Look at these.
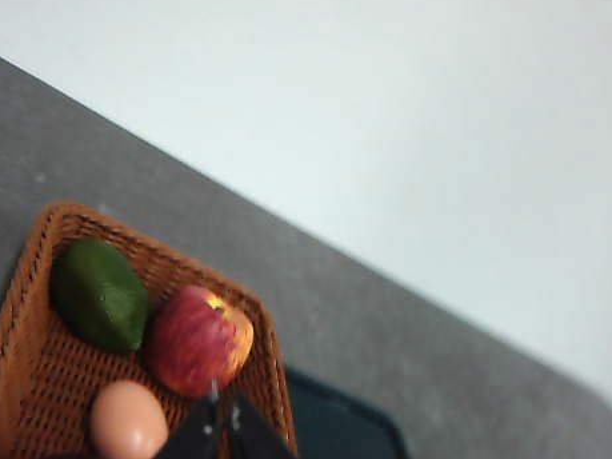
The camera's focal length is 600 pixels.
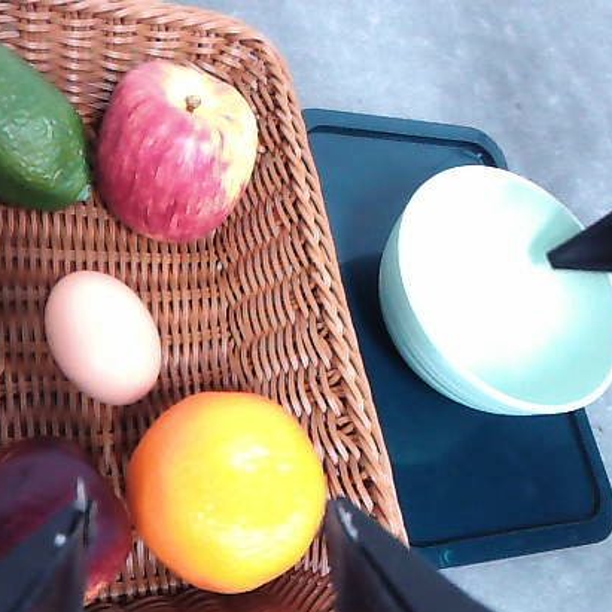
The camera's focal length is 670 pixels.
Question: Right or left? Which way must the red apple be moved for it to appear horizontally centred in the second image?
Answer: right

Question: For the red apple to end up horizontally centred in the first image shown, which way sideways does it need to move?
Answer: right

